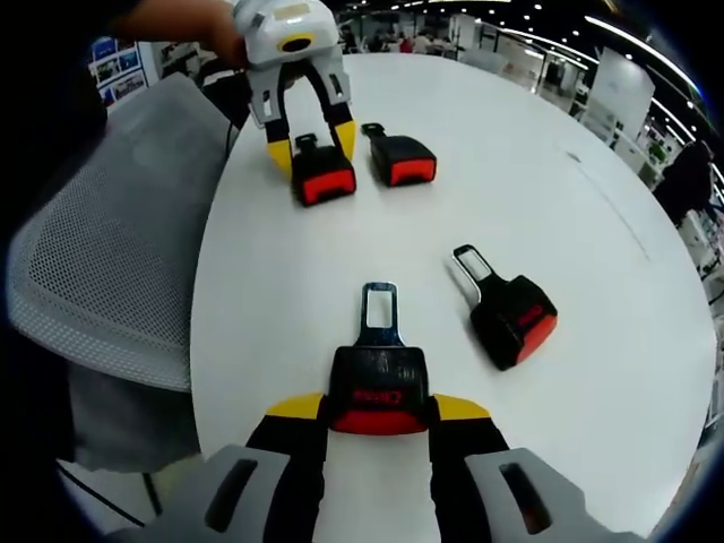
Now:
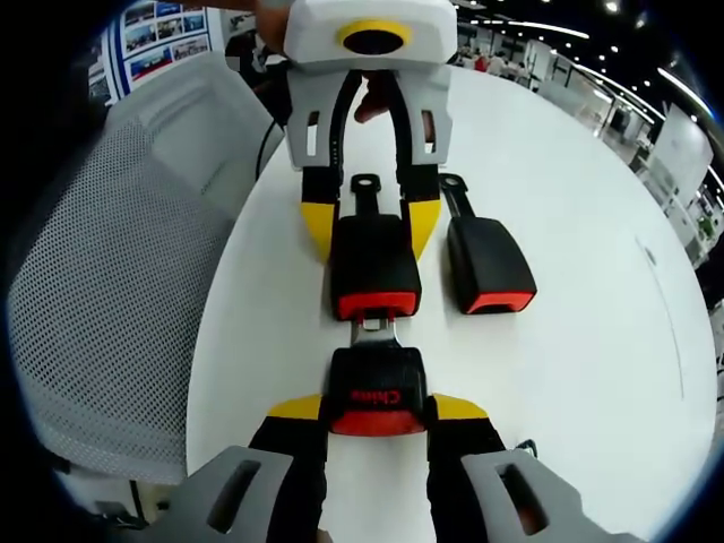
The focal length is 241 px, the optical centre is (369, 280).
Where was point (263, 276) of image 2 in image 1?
[245, 204]
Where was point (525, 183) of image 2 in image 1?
[434, 120]
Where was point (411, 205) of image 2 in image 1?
[336, 128]
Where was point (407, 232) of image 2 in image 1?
[340, 149]
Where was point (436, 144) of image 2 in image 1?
[342, 91]
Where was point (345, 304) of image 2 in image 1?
[308, 187]
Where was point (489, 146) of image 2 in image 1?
[404, 103]
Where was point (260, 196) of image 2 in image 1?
[232, 167]
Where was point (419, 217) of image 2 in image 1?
[343, 134]
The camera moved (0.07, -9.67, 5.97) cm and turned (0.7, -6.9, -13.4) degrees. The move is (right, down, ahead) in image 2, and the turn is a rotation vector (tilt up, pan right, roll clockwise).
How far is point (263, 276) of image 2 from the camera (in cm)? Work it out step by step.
Same point in image 1: (245, 204)
Lens distortion: too large to triangulate
Depth by eye ≈ 17.1 cm
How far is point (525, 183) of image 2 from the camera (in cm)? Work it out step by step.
Same point in image 1: (434, 120)
Lens distortion: too large to triangulate
Depth by eye ≈ 24.1 cm
